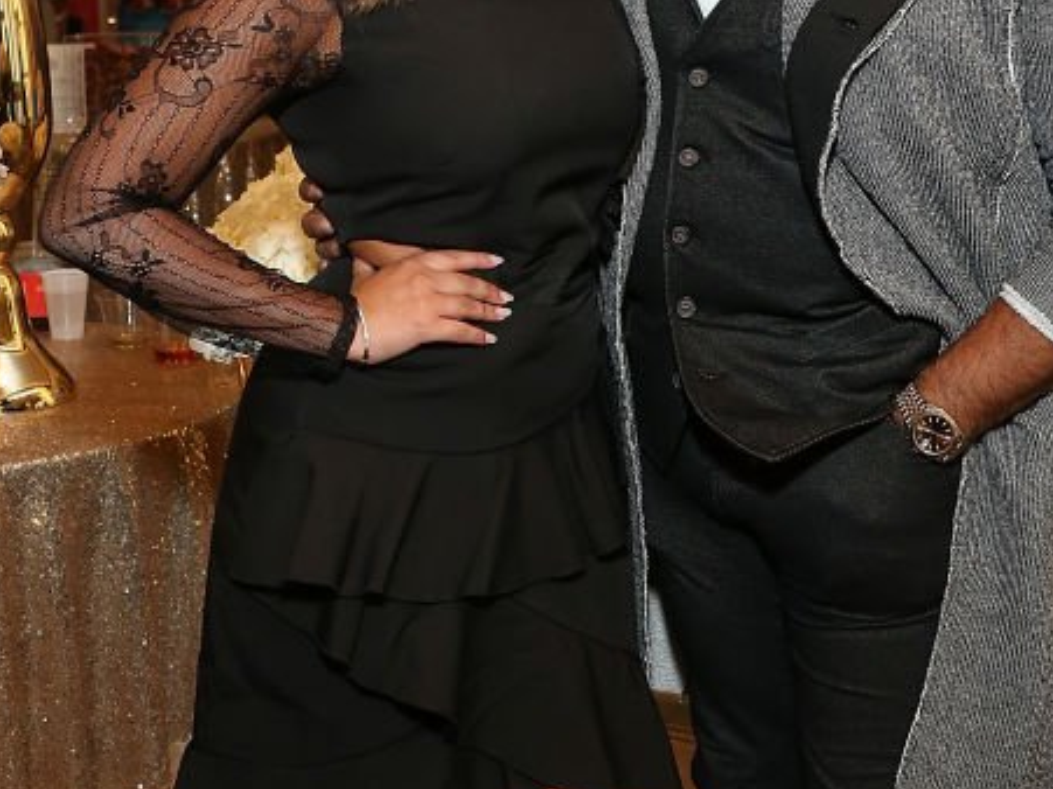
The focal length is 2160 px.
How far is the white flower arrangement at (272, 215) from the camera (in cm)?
263.5
